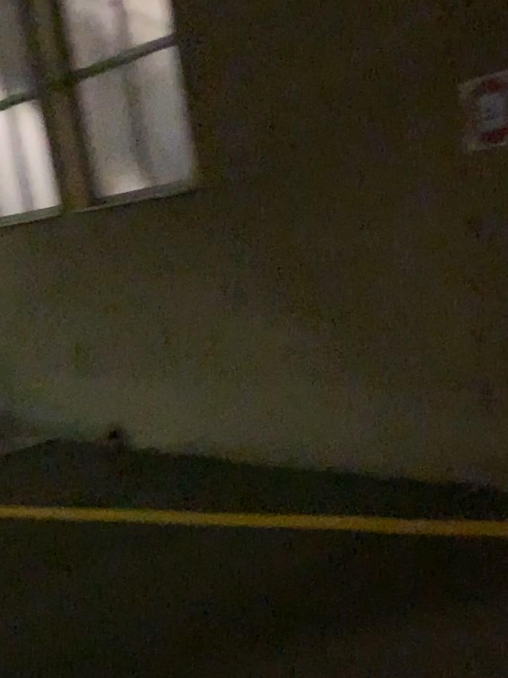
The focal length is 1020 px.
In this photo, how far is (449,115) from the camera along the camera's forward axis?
4.51 meters

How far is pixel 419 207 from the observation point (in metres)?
4.71

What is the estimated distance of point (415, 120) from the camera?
4.64 metres

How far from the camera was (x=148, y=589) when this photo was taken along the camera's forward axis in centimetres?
448

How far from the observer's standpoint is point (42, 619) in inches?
172

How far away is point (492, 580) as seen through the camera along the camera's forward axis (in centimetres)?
389

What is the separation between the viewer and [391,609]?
379 centimetres

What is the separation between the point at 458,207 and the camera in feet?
15.0

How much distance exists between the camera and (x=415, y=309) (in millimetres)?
4827
